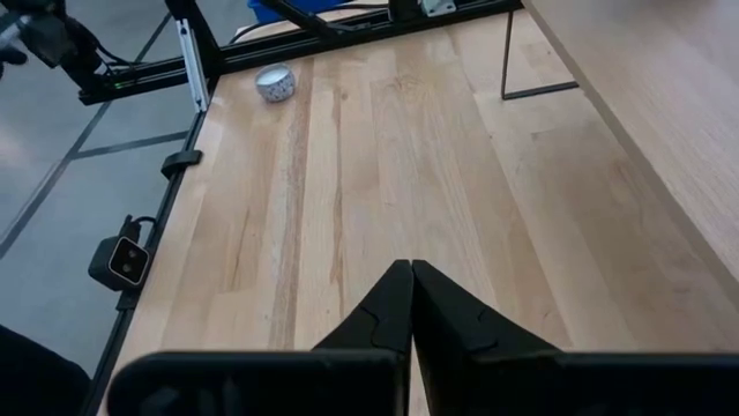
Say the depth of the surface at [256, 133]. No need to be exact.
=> Approximately 56cm.
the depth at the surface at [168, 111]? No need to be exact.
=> Approximately 235cm.
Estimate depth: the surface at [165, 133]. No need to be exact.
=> Approximately 219cm.
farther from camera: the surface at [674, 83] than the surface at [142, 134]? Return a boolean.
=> False
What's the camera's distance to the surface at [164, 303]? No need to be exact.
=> Approximately 40cm.
